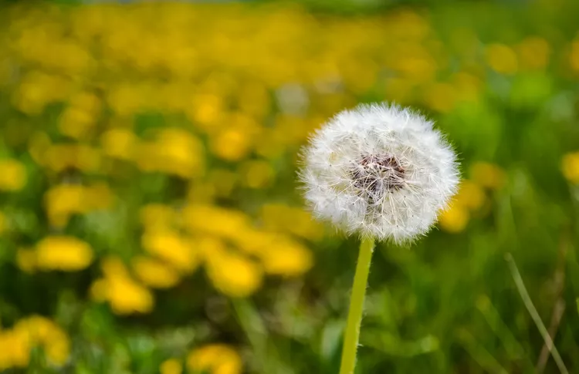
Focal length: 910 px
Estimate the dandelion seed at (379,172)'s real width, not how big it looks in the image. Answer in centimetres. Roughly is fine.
5
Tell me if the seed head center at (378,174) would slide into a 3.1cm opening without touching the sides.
yes
